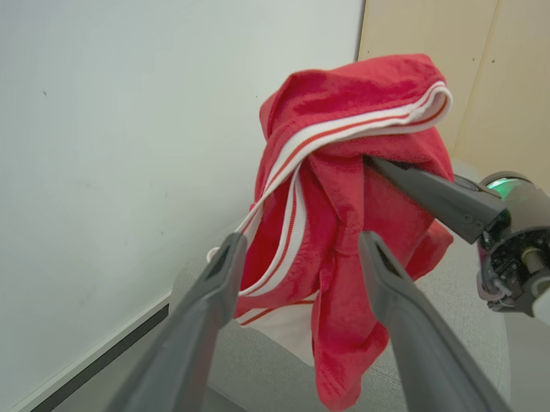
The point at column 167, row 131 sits 663 millimeters from the camera.
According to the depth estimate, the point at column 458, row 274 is 457 millimeters from the camera.
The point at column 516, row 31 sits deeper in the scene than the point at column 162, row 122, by 225 millimeters.
